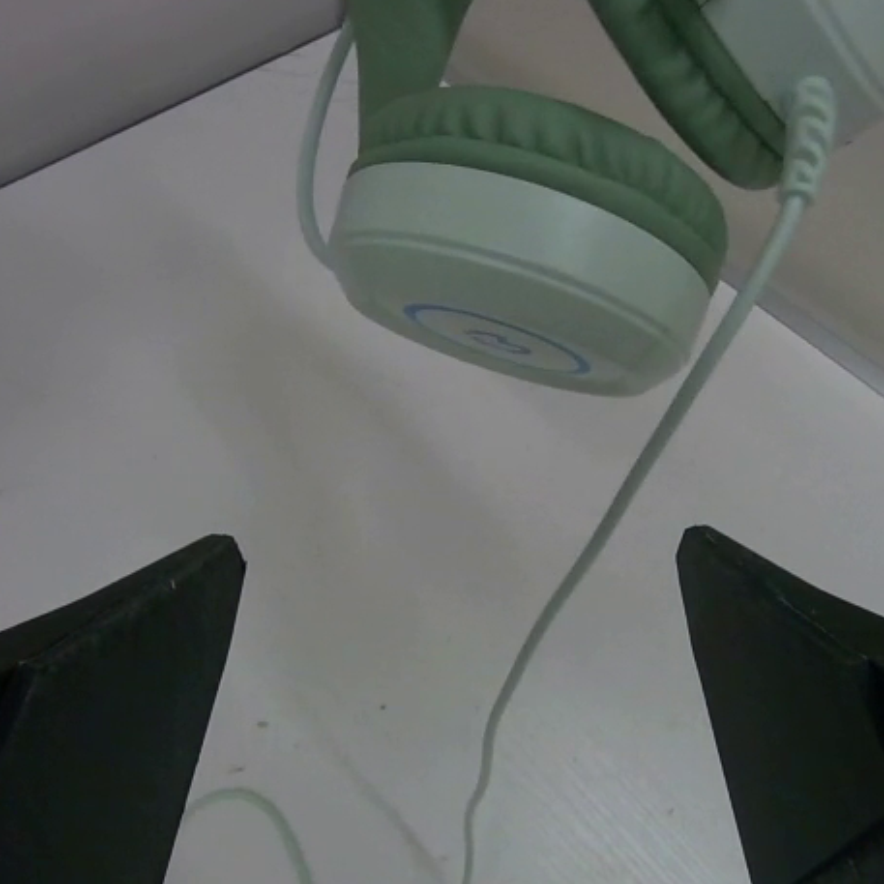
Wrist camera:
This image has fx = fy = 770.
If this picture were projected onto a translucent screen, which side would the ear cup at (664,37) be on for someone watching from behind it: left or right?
left
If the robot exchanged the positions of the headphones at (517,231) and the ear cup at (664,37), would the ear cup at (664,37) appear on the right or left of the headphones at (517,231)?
left
